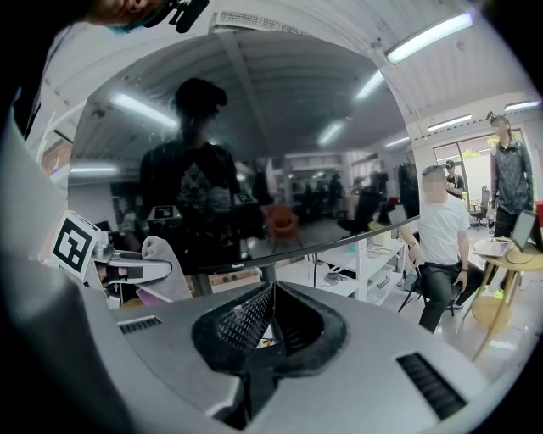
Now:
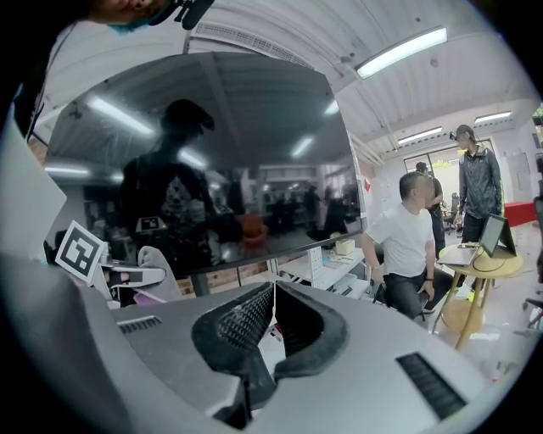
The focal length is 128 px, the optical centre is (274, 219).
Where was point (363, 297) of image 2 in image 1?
[395, 291]
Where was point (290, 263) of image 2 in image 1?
[327, 252]
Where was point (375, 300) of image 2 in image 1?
[411, 292]
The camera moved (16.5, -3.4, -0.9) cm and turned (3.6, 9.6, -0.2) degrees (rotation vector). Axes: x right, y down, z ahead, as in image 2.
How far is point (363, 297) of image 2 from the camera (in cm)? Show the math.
In image 1: (395, 291)
Lens distortion: too large to triangulate
Depth ~ 132.9 cm
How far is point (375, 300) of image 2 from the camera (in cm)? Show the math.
In image 1: (411, 292)
Lens distortion: too large to triangulate
Depth ~ 80.6 cm
